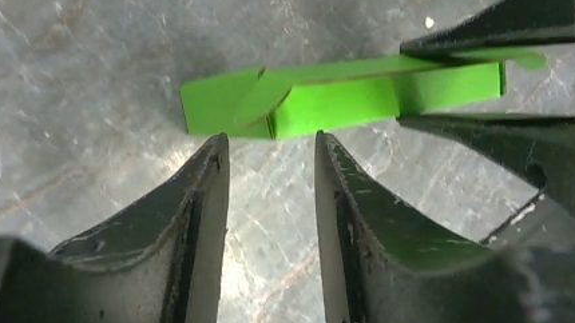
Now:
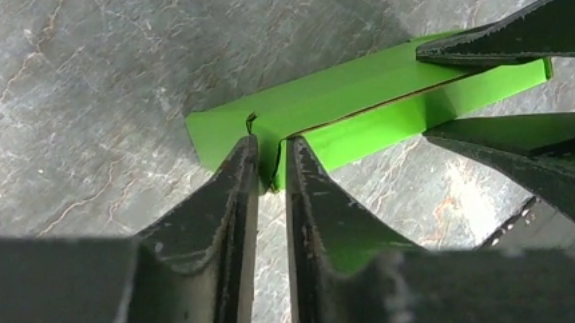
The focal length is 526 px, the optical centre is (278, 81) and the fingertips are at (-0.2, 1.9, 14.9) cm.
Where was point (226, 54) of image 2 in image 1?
[227, 57]
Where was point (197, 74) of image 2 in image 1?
[200, 70]
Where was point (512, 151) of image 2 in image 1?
[473, 122]
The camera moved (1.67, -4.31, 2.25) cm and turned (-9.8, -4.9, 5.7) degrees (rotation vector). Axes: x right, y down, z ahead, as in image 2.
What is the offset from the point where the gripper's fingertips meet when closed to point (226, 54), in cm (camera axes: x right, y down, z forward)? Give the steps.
Same point in image 1: (227, 57)
Lens distortion: small
Without the rotation = (227, 57) rotated by (9.8, 4.9, -5.7) degrees = (265, -31)
Shift in y = -31 - 54 = -85 px
Pixels from centre = -31 - 81 = -112 px
Depth = (focal length * move down - pixels from centre * move ahead) / shift = (526 * (-4.31) - (-112) * 2.25) / (-85) = (-2267.06 - (-252)) / (-85) = -2015.06 / (-85) = 23.7 cm
Right of the camera = (x - centre x) * depth / focal length = (226 - 278) * 23.7 / 526 = -2.3 cm
Down from the camera = (y - centre y) * depth / focal length = (54 - 81) * 23.7 / 526 = -1.2 cm
Offset = (right, down, depth) - fingertips = (-2.3, -1.2, 23.7) - (-0.2, 1.9, 14.9) = (-2.1, -3.1, 8.8) cm
Would closing now pinch that exact spot? no
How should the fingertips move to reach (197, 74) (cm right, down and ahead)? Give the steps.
Same point in image 1: (200, 70)
Lens distortion: small
Without the rotation = (200, 70) rotated by (9.8, 4.9, -5.7) degrees = (239, -15)
Shift in y = -15 - 74 = -89 px
Pixels from centre = -15 - 81 = -96 px
Depth = (focal length * move down - pixels from centre * move ahead) / shift = (526 * (-4.31) - (-96) * 2.25) / (-89) = (-2267.06 - (-216)) / (-89) = -2051.06 / (-89) = 23.0 cm
Right of the camera = (x - centre x) * depth / focal length = (197 - 278) * 23.0 / 526 = -3.5 cm
Down from the camera = (y - centre y) * depth / focal length = (74 - 81) * 23.0 / 526 = -0.3 cm
Offset = (right, down, depth) - fingertips = (-3.5, -0.3, 23.0) - (-0.2, 1.9, 14.9) = (-3.3, -2.2, 8.1) cm
Would closing now pinch that exact spot? no
